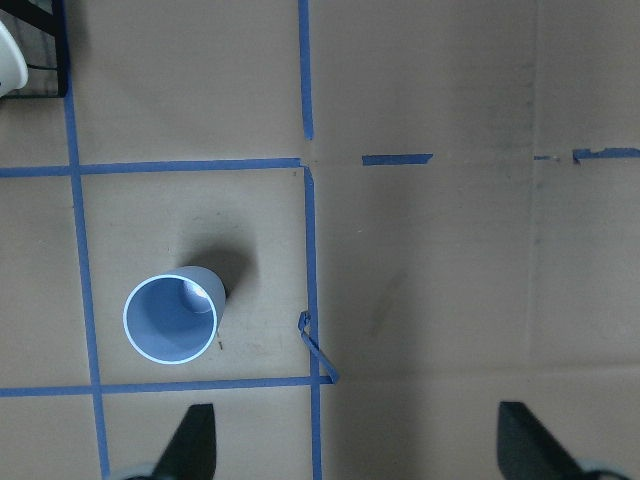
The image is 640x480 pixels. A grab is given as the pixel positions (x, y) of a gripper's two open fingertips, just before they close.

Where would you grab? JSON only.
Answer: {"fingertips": [[141, 277], [215, 342]]}

